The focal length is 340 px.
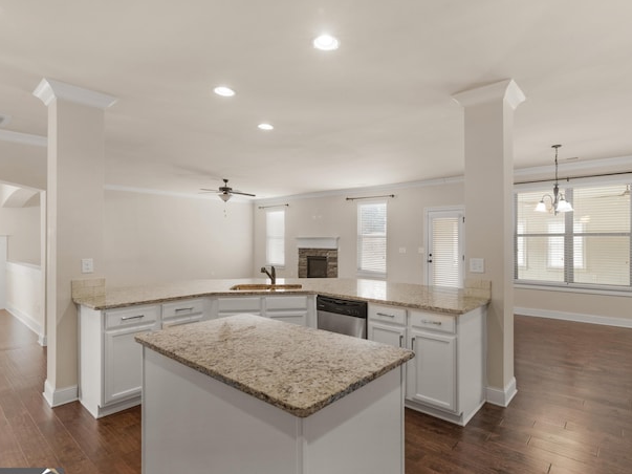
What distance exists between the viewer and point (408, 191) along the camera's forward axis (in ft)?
24.1

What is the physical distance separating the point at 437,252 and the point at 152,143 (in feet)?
17.8

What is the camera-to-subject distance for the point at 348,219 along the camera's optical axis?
27.3 feet

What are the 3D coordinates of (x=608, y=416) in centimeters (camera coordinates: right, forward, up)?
(228, 260, -140)

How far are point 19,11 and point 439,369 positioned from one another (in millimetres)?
3463

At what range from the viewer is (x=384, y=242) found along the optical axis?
25.5 ft

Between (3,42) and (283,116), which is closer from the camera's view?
(3,42)

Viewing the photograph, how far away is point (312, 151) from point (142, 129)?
214 centimetres

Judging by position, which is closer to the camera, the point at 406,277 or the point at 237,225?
the point at 406,277

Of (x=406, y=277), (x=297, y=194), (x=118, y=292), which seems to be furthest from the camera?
(x=297, y=194)

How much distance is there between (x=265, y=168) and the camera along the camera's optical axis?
236 inches

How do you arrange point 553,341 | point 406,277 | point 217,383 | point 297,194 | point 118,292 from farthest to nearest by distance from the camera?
point 297,194, point 406,277, point 553,341, point 118,292, point 217,383

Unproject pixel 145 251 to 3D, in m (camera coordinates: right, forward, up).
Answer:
(-4.04, 8.21, -0.34)

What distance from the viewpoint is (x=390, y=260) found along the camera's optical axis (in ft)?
24.9

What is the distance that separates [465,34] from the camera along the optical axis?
81.8 inches

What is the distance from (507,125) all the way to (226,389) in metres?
2.94

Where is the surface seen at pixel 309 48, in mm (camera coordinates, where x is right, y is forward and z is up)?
(-39, 2269, 1235)

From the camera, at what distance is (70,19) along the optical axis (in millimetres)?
2000

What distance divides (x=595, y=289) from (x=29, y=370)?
25.5 ft

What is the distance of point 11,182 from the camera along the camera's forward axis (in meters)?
4.01

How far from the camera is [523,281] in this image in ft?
20.1

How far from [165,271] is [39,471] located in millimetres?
6848

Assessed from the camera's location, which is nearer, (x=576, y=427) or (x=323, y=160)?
(x=576, y=427)
